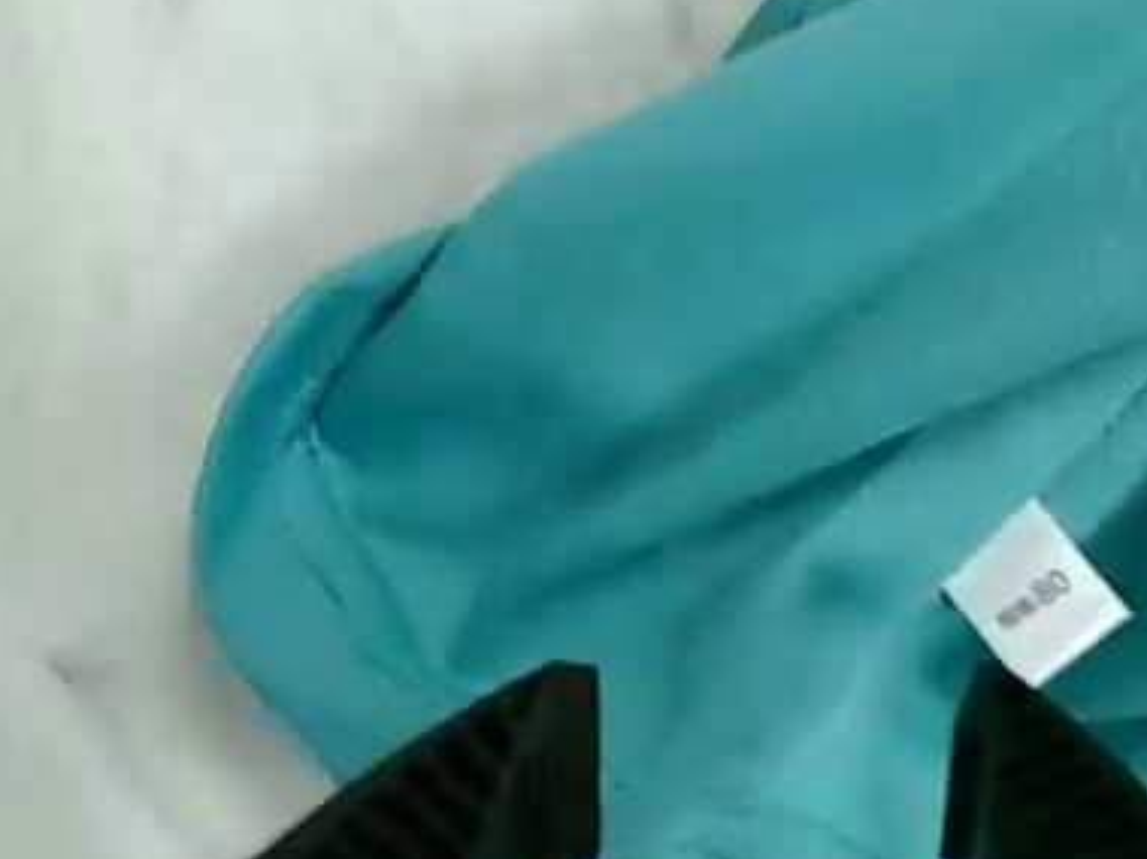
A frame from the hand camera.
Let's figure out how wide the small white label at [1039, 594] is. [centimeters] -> 1.5 cm, roughly.
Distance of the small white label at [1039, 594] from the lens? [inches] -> Somewhere near 6.5 in.
